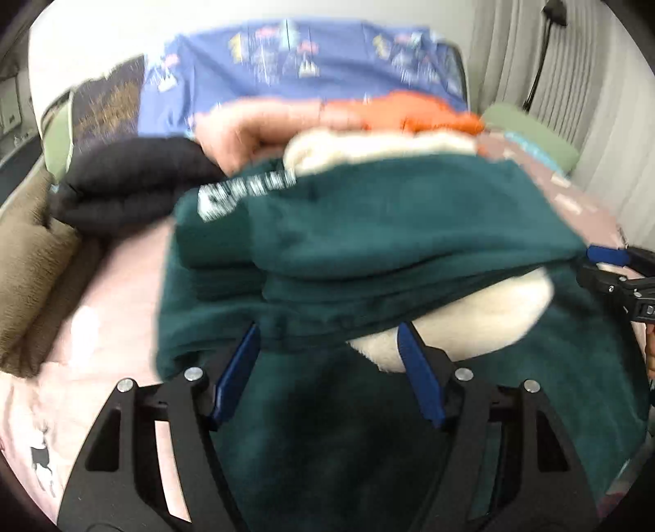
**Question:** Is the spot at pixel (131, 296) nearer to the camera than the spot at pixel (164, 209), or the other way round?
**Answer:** It's the spot at pixel (131, 296).

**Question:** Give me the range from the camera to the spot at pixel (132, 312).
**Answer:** 6.6 in or so.

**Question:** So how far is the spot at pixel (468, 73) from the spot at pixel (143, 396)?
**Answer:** Around 60.0 in.

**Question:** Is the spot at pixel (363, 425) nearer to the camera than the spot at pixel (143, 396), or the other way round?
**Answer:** The spot at pixel (143, 396) is the nearer one.

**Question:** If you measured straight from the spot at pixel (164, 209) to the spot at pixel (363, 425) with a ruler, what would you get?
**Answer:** They're about 10.7 in apart.

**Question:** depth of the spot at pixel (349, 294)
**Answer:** I'd estimate 5.8 in.

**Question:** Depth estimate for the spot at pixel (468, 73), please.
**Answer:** Estimated at 34.4 in.

